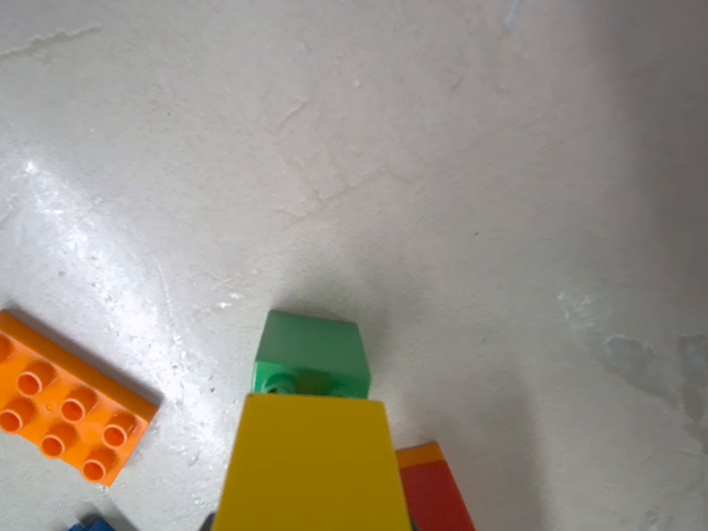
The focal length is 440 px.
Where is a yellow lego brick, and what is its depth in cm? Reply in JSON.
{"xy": [314, 481], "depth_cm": 8.2}
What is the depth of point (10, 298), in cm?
15.3
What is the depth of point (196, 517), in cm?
17.7
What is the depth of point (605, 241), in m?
0.14
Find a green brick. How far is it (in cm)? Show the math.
Position in the image: (311, 349)
Opposite edges: (257, 351), (367, 362)
Span in the image = √((367 - 257)² + (362 - 351)²) = 111 px
Actual span ≈ 3.3 cm
Distance from the camera = focal length · actual span / span in the image = 440 · 3.3 / 111 = 13.1 cm
